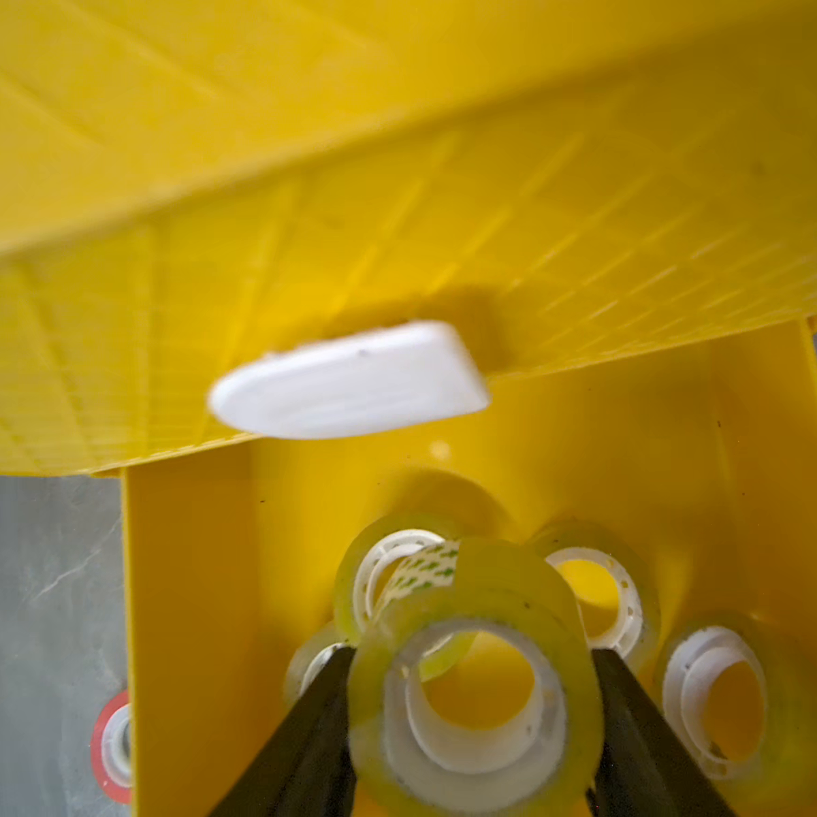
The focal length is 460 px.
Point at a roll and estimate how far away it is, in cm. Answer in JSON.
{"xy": [433, 767], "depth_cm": 8.0}
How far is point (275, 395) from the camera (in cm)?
6.0
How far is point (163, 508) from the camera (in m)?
0.144
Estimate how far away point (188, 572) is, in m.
0.149
